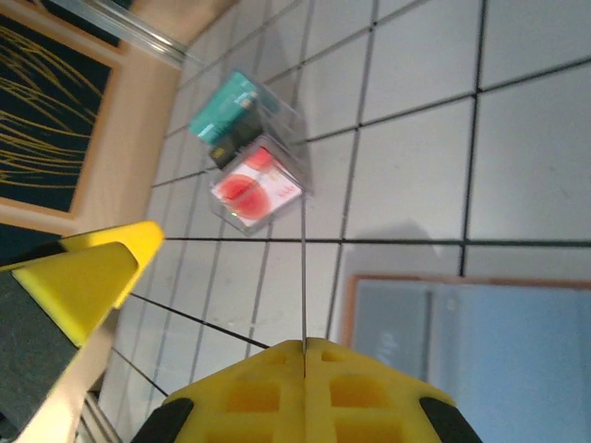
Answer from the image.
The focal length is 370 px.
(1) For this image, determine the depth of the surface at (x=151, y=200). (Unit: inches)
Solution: about 26.7 inches
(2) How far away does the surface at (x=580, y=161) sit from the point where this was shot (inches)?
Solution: about 7.3 inches
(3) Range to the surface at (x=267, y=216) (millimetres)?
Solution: about 372 millimetres
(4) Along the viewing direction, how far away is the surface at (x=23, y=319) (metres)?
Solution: about 0.124 metres
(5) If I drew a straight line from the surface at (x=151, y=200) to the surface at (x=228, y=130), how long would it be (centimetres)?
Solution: about 36.1 centimetres
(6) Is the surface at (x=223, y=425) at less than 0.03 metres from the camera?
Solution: no
